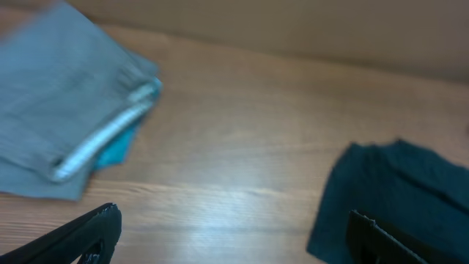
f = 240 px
Input: Would a move to the left bring the gripper in line with the cloth at [78, 87]? Answer yes or no.
Output: Yes
Input: How far does the TCP still need to travel forward to reach the level of the cloth at [78, 87] in m? No need to be exact.
Output: 0.31m forward.
